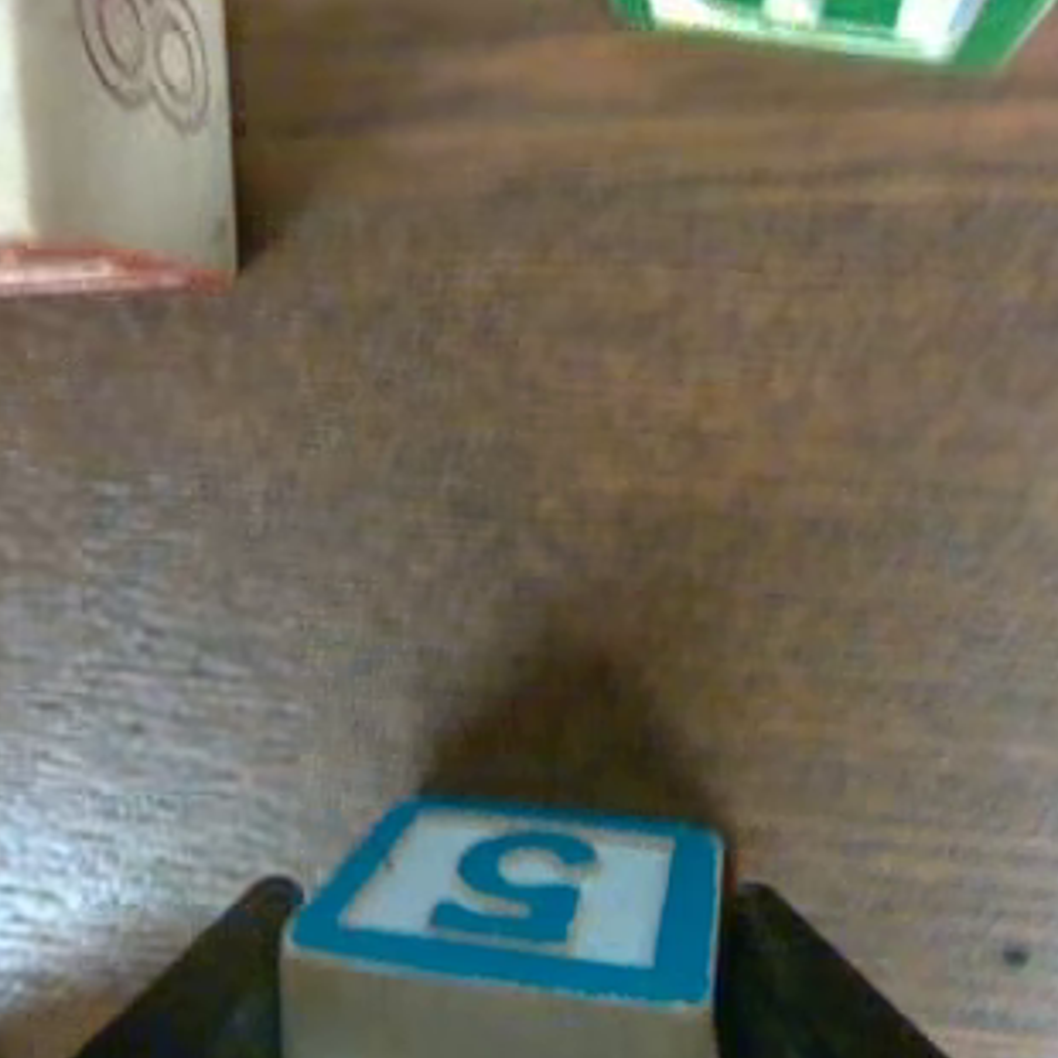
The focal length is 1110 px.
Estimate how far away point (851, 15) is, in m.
0.081
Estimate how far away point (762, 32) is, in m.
0.089
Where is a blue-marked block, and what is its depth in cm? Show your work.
Location: (499, 947)
Endpoints: (284, 974), (711, 974)
Size in pixels = 711 - 284 = 427 px
Real size: about 2.9 cm
Depth = focal length * real size / size in pixels = 1110 * 2.9 / 427 = 7.5 cm
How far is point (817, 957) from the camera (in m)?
0.078
